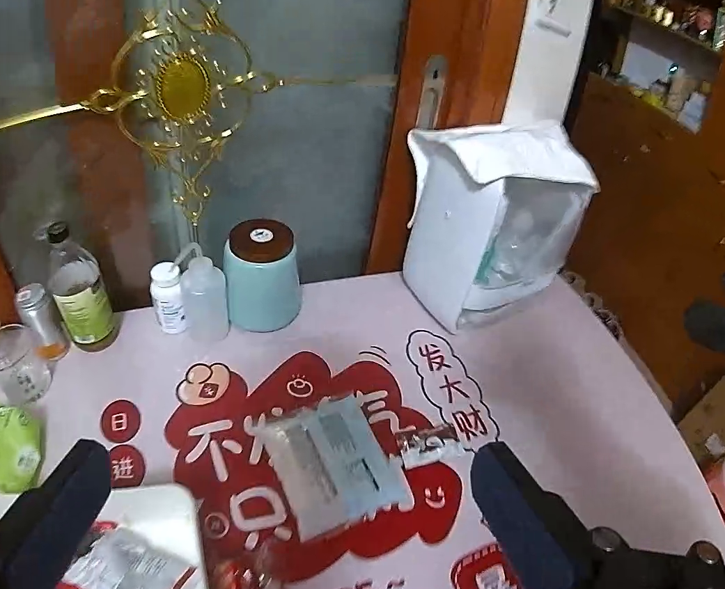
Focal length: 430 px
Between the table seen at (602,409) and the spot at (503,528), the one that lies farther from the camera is the table seen at (602,409).
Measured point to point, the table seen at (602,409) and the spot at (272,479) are 52.3 centimeters apart.
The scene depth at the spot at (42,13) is 30.4 centimeters.
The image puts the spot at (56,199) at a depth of 46.1 centimeters.
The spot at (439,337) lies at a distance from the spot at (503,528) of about 57.9 centimeters.
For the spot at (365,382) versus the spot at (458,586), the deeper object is the spot at (365,382).
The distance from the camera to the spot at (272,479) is 44.4 centimeters.
